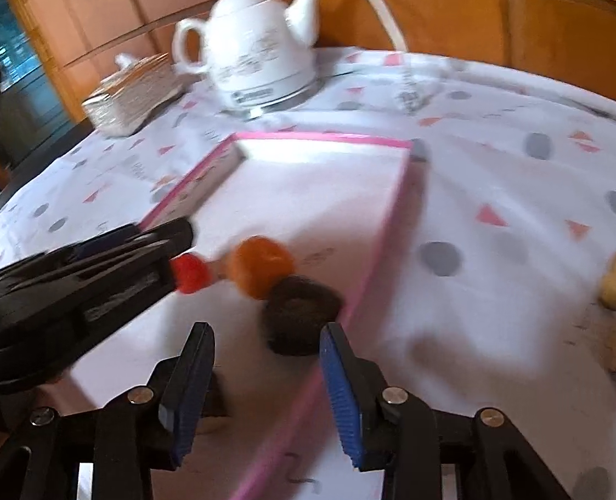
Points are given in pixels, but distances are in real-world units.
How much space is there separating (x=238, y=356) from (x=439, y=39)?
46.3 cm

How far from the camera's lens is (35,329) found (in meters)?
0.064

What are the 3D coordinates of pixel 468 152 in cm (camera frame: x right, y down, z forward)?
(14.4, -8.3, 26.6)

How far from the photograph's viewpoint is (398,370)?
16.9 cm

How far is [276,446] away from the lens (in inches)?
5.26

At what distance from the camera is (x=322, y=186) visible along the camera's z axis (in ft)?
0.926

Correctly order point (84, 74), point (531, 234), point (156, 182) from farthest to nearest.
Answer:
point (84, 74), point (156, 182), point (531, 234)

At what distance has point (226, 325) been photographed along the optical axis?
0.207 m

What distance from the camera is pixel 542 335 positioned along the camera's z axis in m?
0.162

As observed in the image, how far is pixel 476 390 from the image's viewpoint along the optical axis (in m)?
0.152

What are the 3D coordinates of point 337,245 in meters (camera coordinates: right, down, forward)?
(0.020, -0.003, 0.235)

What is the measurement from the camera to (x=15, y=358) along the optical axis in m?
0.057

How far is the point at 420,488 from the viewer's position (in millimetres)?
50

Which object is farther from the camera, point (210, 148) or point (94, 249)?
point (210, 148)

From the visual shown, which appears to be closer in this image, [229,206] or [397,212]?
[397,212]

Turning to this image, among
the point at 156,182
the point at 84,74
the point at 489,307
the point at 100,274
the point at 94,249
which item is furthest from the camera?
the point at 84,74

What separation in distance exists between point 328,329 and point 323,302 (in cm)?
6.3

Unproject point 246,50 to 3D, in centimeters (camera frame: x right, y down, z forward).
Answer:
(-7.0, -24.4, 35.7)

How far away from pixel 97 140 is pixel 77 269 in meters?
0.621

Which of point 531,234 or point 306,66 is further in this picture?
point 306,66

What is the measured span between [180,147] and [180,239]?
289mm

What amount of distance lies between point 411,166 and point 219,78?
286 millimetres

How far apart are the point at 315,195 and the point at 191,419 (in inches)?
8.69
